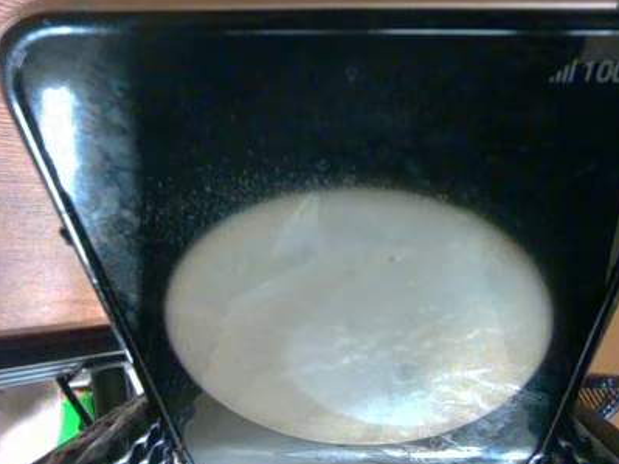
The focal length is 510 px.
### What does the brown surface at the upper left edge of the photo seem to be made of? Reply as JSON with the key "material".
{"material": "wood"}

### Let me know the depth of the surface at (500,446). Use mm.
83 mm

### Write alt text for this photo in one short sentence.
A close view of a glossy black screen with a pale oval shape on it, above a cluttered background.

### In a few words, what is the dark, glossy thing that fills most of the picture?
A phone or similar screen device

